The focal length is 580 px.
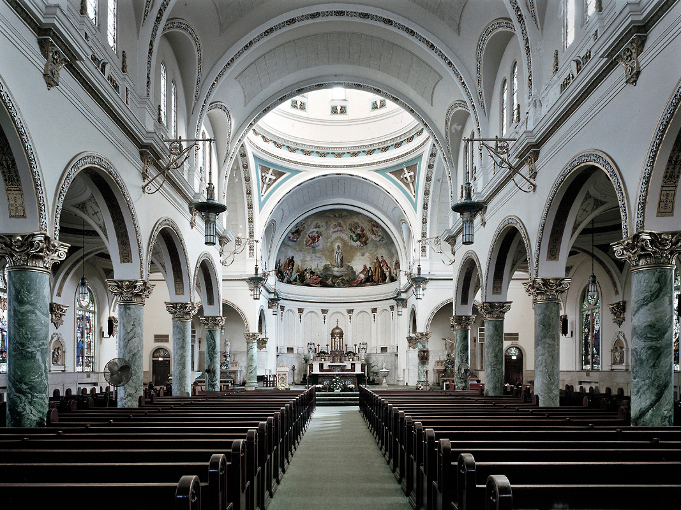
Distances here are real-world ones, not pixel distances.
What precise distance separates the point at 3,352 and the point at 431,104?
18.1 metres

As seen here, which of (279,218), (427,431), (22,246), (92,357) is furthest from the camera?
(279,218)

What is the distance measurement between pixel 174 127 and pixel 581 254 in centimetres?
1738

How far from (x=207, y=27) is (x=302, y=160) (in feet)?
53.2

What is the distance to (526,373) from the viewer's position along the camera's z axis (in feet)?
102

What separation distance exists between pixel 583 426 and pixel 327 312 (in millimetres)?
33993

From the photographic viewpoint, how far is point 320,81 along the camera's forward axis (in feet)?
73.5

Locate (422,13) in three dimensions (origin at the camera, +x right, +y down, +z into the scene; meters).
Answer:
(2.50, -7.34, 17.55)

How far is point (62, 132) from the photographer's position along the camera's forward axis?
371 inches

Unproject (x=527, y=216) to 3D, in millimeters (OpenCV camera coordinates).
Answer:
(4622, -954, 14271)

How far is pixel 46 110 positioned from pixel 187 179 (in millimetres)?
9453

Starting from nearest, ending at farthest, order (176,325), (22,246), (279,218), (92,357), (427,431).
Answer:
(427,431) → (22,246) → (176,325) → (92,357) → (279,218)

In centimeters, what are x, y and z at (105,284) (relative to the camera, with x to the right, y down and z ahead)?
(-1159, 143, 2851)

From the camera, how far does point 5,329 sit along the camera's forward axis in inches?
824

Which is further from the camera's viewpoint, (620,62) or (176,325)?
(176,325)

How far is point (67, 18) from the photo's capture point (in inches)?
354

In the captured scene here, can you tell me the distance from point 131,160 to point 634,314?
10.7m

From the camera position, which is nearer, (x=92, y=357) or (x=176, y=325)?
(x=176, y=325)

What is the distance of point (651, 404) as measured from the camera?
8693mm

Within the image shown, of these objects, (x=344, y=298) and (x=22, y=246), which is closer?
(x=22, y=246)

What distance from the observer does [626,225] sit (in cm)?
912

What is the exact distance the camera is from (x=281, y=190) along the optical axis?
32783mm

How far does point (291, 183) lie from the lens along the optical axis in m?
33.0
